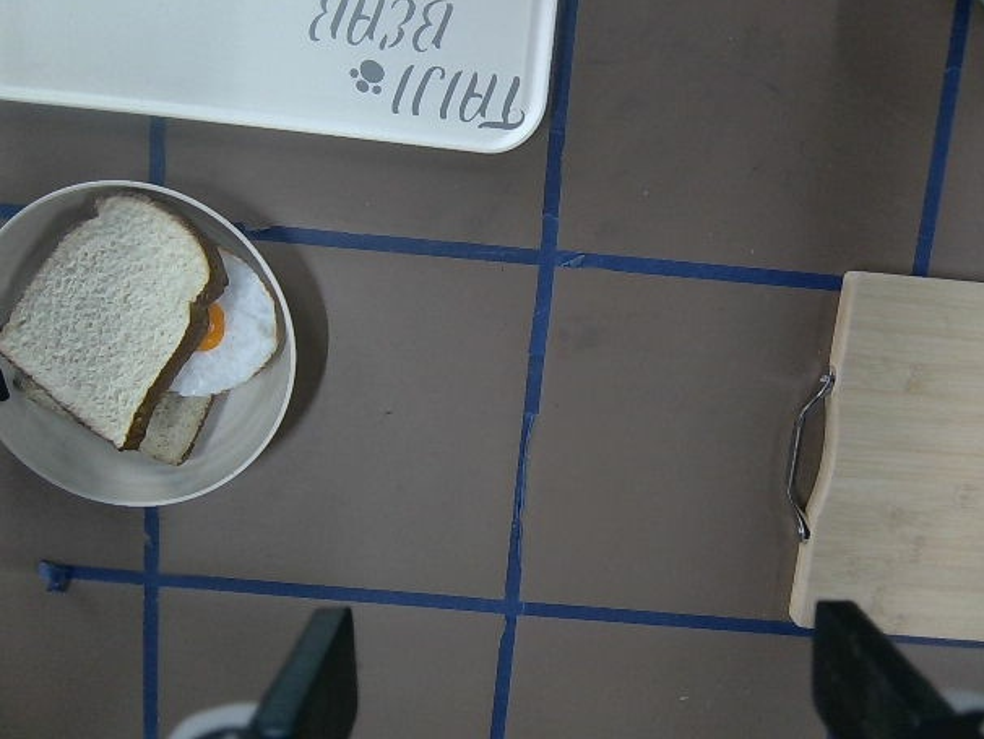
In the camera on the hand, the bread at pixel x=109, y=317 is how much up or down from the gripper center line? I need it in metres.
up: 0.045m

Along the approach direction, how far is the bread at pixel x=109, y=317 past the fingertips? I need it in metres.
0.287m

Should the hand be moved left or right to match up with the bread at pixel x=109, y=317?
left

